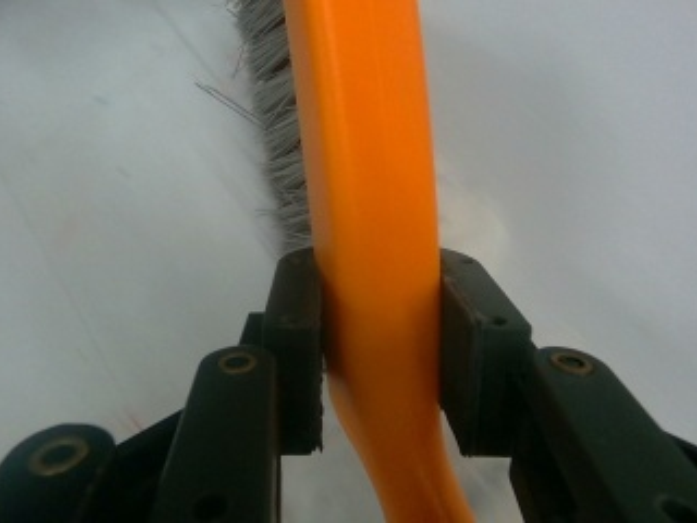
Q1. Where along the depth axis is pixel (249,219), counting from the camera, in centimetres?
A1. Roughly 16.9 centimetres from the viewpoint.

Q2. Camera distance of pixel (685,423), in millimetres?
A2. Depth: 134 millimetres.

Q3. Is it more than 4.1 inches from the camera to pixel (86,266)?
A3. Yes

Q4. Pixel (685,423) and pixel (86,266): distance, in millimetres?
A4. 198 millimetres

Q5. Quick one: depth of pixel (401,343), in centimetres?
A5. About 8.9 centimetres from the camera.

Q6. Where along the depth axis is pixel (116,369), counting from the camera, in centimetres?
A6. Depth: 15.9 centimetres.

